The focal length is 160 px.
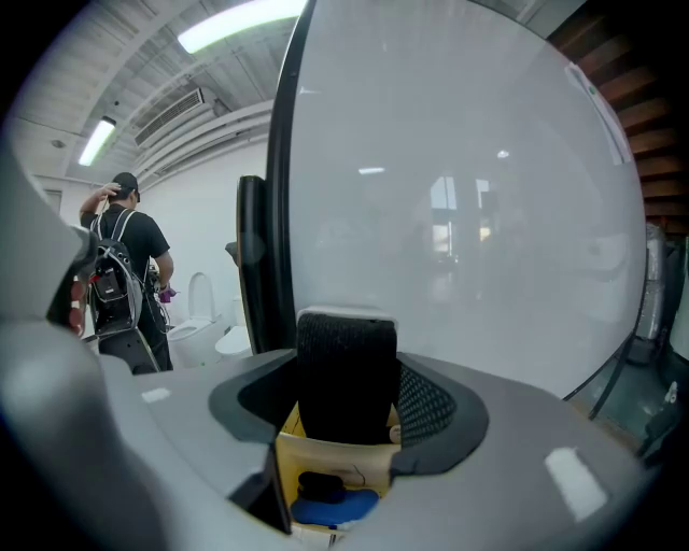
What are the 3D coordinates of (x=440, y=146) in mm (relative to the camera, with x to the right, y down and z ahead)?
(70, -93, 92)

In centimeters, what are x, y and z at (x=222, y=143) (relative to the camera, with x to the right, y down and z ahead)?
(-162.1, -170.7, 147.6)

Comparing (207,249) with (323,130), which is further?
(207,249)

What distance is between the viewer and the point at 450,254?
100 mm

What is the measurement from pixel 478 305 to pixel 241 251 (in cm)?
19.8

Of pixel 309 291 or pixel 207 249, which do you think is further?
pixel 207 249

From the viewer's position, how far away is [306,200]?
108 mm

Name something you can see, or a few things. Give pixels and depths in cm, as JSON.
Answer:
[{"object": "eraser", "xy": [347, 359], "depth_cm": 8.5}]

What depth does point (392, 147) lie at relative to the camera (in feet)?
0.315

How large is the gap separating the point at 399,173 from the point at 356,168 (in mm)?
30

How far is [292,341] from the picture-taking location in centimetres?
12.9

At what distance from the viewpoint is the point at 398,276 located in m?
0.105

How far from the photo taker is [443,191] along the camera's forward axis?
0.098m

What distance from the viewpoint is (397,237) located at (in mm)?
102

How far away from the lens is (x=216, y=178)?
1.597m

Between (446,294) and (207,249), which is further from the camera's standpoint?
(207,249)

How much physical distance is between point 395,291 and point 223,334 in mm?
1965

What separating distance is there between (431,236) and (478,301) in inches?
3.12
